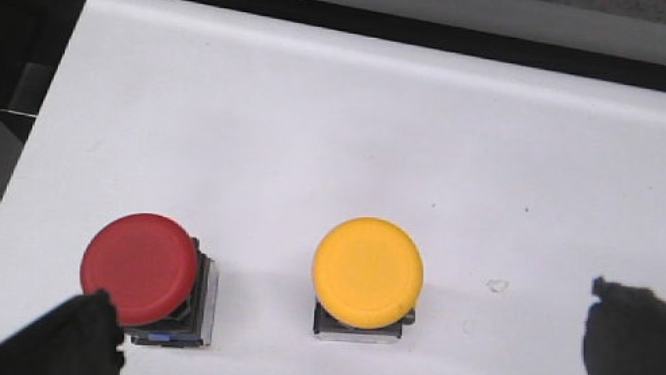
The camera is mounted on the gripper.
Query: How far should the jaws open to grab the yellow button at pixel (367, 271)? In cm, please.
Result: 3.7
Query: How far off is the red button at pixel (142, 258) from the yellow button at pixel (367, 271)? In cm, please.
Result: 7.6
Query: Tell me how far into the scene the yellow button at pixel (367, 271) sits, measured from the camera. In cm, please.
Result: 22.5
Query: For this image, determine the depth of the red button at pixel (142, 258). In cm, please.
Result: 22.3
